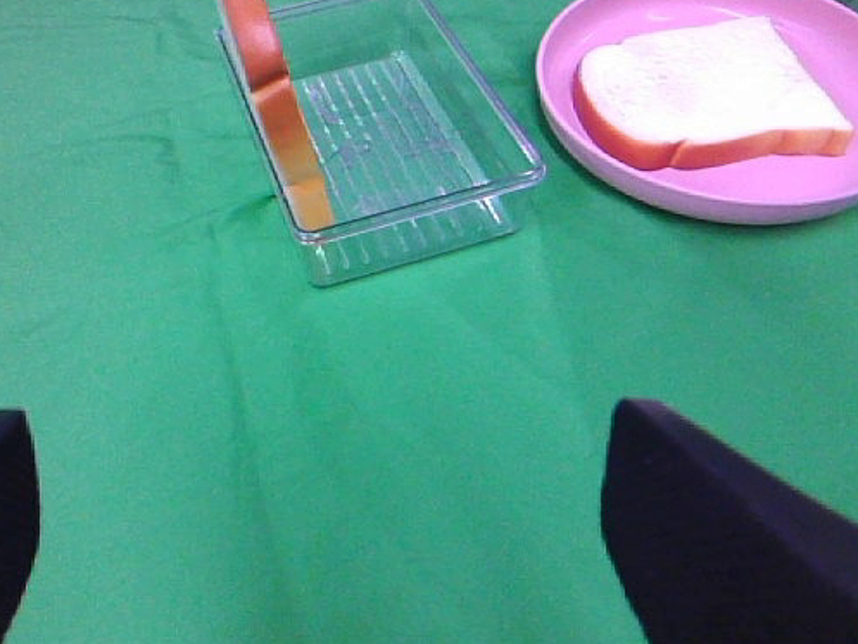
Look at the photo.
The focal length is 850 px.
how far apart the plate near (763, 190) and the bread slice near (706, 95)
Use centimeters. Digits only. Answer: 6.5
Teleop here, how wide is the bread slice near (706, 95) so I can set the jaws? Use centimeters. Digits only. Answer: 13.5
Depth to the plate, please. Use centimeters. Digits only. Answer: 46.7
